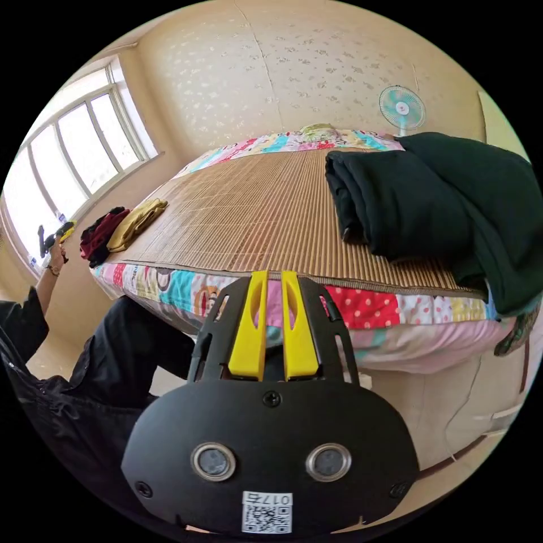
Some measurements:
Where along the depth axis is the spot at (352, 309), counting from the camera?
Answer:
21.6 centimetres
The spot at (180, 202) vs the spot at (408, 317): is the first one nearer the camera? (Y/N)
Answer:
N
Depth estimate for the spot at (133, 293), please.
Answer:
40.0 centimetres
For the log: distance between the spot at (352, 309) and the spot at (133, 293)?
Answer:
59.9 centimetres
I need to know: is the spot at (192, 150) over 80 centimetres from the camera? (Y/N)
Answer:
Y
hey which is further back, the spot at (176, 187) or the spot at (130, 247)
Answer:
the spot at (176, 187)
